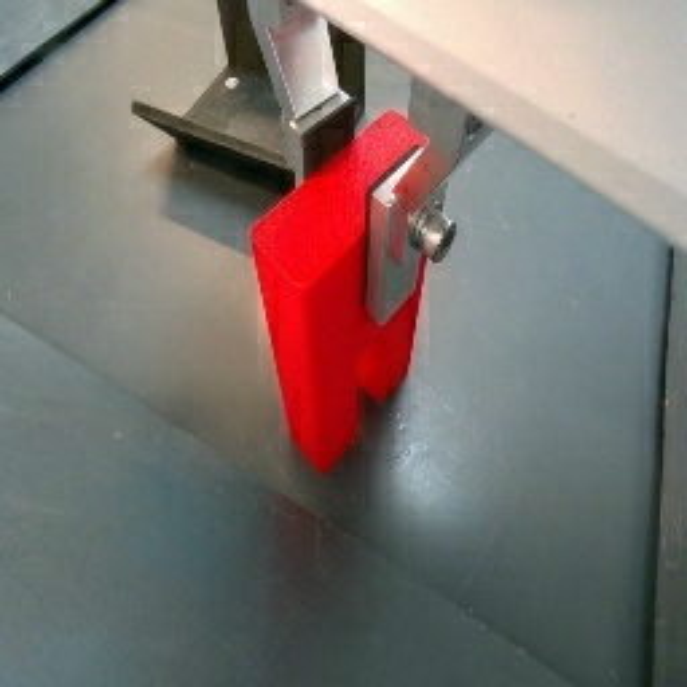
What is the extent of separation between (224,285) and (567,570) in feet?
0.665

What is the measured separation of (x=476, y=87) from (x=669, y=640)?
17.0 cm

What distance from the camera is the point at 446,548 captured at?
178 mm

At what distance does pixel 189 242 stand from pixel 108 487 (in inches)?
5.63

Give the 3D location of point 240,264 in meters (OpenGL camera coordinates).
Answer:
(-0.058, 0.036, -0.254)

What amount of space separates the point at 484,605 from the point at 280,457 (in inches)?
3.92

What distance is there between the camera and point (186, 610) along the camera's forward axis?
121mm

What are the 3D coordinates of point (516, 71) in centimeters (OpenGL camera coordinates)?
(2.9, 3.3, -6.6)

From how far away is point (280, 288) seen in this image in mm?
130

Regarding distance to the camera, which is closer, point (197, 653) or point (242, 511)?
point (197, 653)

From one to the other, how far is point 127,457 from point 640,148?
0.174 meters

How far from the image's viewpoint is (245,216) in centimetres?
27.1

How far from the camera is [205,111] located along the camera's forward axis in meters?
0.311

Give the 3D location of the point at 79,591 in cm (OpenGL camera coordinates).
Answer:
(-7.1, -5.2, -11.5)

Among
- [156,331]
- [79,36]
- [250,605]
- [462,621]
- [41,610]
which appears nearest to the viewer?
[41,610]

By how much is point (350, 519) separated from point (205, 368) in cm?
9.7

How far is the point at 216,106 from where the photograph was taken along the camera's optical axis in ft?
1.029

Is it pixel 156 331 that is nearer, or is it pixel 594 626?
pixel 594 626

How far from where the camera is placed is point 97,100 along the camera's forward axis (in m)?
0.338

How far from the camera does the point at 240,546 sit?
14.7 cm

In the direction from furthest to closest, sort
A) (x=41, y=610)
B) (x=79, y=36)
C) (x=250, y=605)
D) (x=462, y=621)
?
(x=79, y=36), (x=462, y=621), (x=250, y=605), (x=41, y=610)

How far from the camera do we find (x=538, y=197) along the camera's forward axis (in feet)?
0.877

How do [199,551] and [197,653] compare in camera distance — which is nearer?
[197,653]
